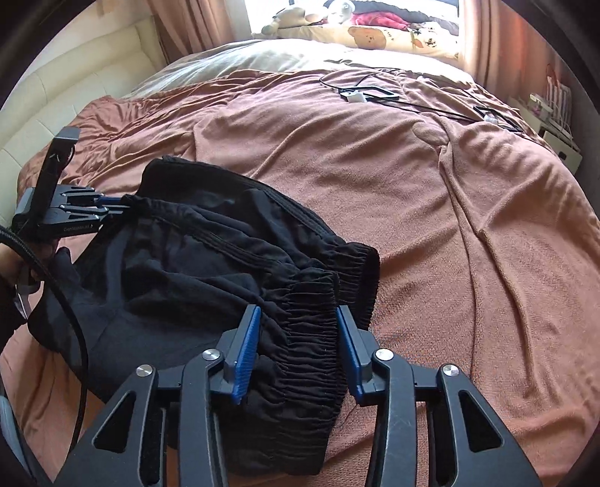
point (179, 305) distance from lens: 162 mm
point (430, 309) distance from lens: 156 mm
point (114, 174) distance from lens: 379 mm
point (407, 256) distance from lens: 185 mm
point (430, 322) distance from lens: 150 mm
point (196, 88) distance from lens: 537 mm
